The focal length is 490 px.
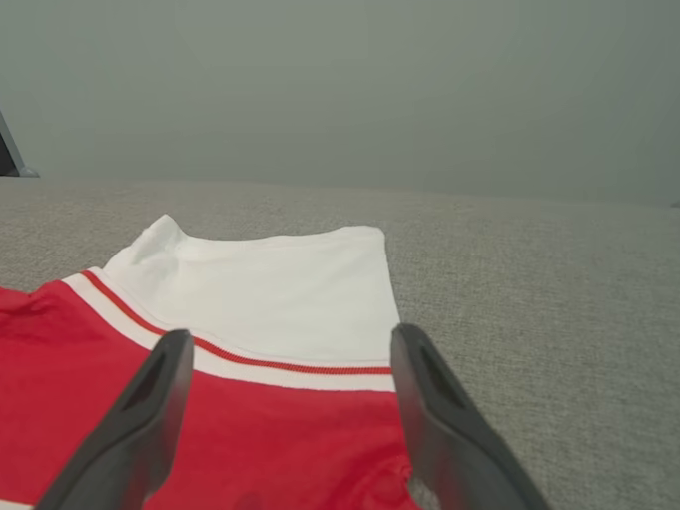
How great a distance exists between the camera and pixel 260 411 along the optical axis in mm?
153

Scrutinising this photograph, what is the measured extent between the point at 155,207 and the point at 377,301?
0.19 m

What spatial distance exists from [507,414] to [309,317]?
82 millimetres

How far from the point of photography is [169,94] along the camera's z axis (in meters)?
0.64

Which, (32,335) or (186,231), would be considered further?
(186,231)

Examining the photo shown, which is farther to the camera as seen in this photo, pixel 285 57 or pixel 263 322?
pixel 285 57

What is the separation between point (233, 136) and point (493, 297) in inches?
20.21

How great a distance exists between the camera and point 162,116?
2.156 feet

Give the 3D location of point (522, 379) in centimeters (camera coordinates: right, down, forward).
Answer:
(6.1, 4.3, 17.1)

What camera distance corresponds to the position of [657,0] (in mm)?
479

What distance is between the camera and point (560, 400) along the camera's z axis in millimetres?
163

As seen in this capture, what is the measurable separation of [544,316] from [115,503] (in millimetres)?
176

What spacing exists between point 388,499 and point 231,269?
0.14 meters

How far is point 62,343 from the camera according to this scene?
191 millimetres

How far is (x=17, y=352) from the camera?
0.615 ft

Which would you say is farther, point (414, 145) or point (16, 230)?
point (414, 145)

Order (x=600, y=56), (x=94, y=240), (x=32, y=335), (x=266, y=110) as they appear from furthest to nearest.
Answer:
(x=266, y=110) > (x=600, y=56) > (x=94, y=240) > (x=32, y=335)

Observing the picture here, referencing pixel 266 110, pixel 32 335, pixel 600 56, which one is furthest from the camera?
pixel 266 110

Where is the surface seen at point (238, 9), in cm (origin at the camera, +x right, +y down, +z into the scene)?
(-11.6, -27.4, 56.2)

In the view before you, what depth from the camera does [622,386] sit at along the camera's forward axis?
6.58 inches

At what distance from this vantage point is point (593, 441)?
0.490 ft

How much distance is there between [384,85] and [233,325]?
1.454 feet

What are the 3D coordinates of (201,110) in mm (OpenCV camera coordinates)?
(-182, -188, 639)
